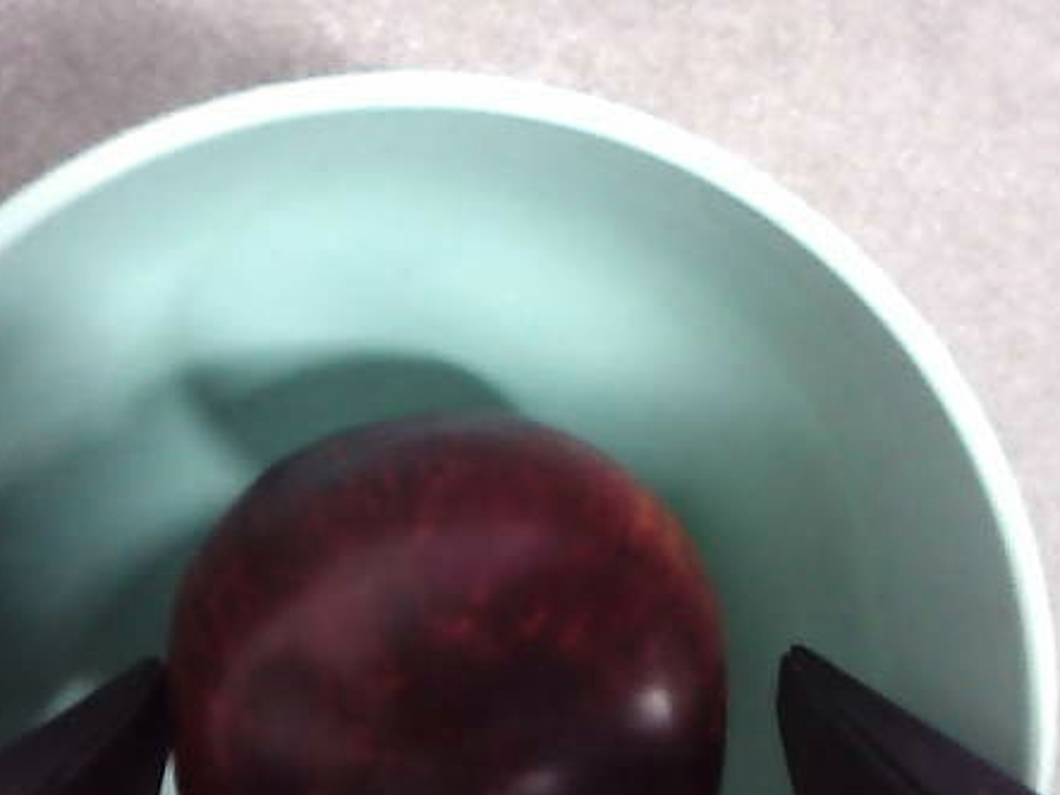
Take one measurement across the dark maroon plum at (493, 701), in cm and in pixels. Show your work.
True size ≈ 5.3 cm
Opposite edges: (175, 724), (724, 685)
Size in the image = √((724 − 175)² + (724 − 685)²) = 550 px
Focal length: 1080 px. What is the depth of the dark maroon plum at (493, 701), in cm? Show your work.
Distance from the camera = focal length × true size / size in the image = 1080 × 5.3 / 550 = 10.4 cm
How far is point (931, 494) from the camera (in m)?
0.12
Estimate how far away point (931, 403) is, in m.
0.11
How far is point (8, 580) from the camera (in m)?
0.12
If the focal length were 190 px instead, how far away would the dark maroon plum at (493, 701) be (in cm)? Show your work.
Distance from the camera = focal length × true size / size in the image = 190 × 5.3 / 550 = 1.8 cm
